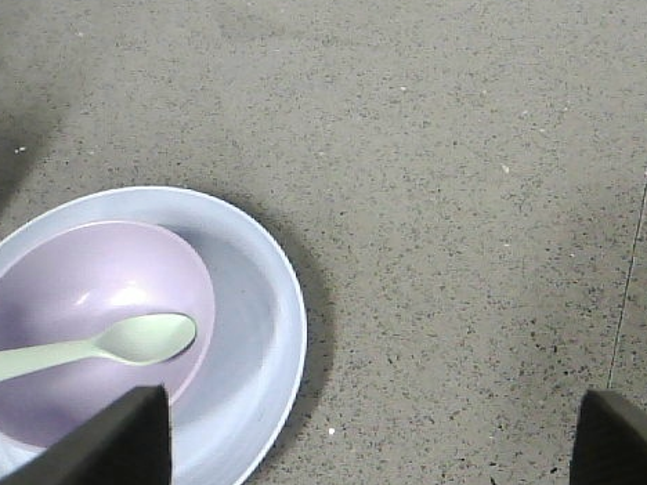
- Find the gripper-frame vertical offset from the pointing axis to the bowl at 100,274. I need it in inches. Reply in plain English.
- Move 3.4 inches down.
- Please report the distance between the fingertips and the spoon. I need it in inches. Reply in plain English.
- Roughly 12.4 inches.
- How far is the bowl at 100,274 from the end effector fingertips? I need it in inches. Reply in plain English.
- 14.0 inches in a straight line.
